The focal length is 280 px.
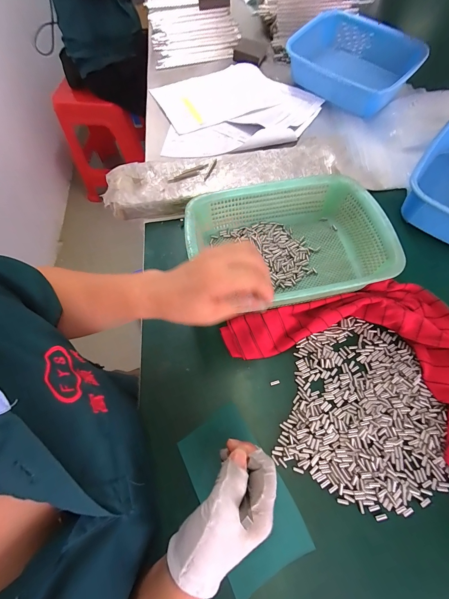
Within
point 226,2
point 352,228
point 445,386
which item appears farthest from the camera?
point 226,2

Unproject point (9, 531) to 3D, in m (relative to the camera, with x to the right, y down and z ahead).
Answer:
(-0.124, 0.134, 0.158)

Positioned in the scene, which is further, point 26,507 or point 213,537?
point 213,537

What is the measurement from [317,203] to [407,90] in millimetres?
491

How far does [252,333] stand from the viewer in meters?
0.408

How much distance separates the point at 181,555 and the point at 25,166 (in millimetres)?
1533

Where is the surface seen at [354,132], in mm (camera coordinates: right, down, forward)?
(303, -388, 645)

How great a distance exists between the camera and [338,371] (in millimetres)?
389

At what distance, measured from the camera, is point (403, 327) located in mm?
389

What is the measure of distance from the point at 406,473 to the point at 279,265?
334mm

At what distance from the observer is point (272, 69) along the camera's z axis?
790 millimetres

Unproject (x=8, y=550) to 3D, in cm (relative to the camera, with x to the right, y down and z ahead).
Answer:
(-12.3, 14.4, 15.6)

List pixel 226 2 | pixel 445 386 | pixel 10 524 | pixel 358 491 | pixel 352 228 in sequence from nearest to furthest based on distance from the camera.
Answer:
pixel 10 524, pixel 358 491, pixel 445 386, pixel 352 228, pixel 226 2

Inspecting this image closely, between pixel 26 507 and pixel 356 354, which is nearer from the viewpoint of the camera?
pixel 26 507

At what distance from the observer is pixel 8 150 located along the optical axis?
111.5 cm

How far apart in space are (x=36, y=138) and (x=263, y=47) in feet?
3.930

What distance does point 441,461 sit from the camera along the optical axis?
328mm

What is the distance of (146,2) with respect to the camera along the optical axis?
3.167ft

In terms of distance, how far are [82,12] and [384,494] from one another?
153.7 cm

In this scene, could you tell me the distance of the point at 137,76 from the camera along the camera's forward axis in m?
1.082

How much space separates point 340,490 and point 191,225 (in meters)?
0.411

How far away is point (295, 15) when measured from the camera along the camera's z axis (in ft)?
2.598

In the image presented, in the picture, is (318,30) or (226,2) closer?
(318,30)
